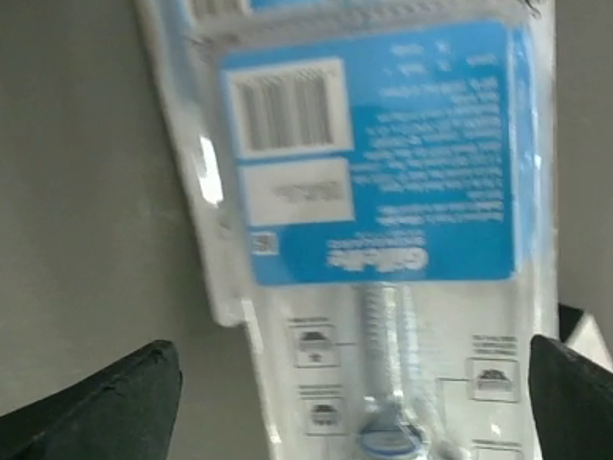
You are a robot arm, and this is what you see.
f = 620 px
Relative to the white label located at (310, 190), is the gripper positioned on the left or the right in this image?
right
In screen terms, is the white label up or down from the blister pack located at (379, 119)?
down
If the gripper moves 3.5 cm forward, will its fingertips undershoot the white label? (yes/no)
Yes
Does a forward translation of 3.4 cm leave the gripper's fingertips short of the point level with the blister pack? (yes/no)
Yes
